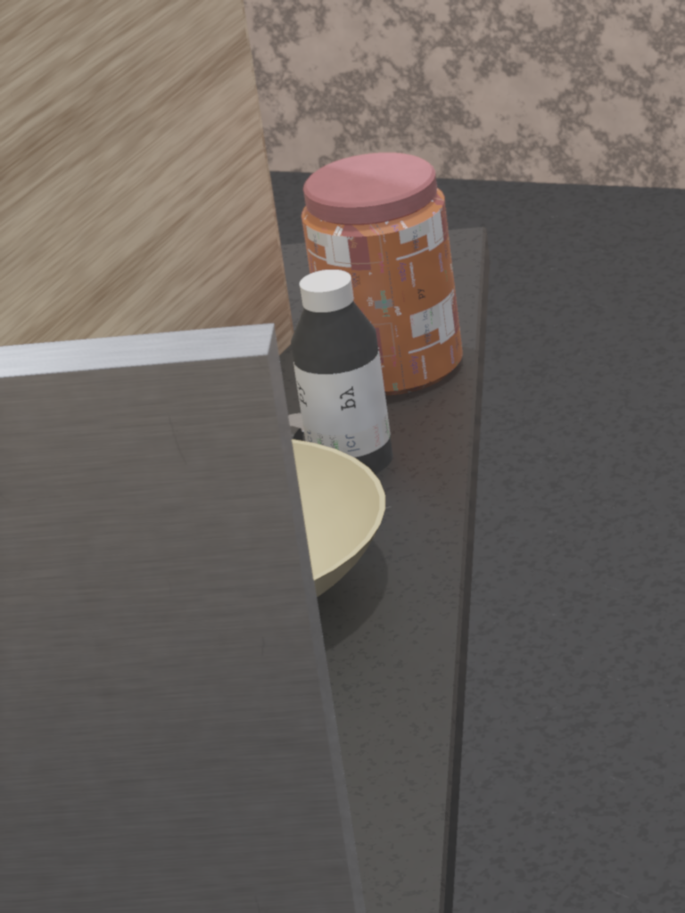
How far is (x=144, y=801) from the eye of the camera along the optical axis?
0.824 metres

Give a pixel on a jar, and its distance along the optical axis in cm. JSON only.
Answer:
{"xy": [390, 259], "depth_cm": 162.6}

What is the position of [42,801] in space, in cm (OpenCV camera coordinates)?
(-9.3, 10.7, 82.7)

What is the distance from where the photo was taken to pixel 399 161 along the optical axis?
1664 mm

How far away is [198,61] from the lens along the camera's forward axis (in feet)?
5.291

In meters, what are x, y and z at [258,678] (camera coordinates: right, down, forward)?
(-0.025, 0.067, 0.799)

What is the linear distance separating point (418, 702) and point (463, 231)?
1.959 ft

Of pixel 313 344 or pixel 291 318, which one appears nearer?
pixel 313 344

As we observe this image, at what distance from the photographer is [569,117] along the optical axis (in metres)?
4.022

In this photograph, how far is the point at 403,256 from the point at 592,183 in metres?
2.475

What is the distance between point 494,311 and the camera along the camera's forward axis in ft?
12.169

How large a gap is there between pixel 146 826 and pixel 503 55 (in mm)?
3281

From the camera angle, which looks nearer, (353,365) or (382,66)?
(353,365)

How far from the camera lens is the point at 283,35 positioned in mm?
4151

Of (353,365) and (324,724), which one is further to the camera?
(353,365)

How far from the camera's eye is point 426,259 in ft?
5.373

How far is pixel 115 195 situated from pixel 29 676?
769 millimetres

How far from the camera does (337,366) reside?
1549mm
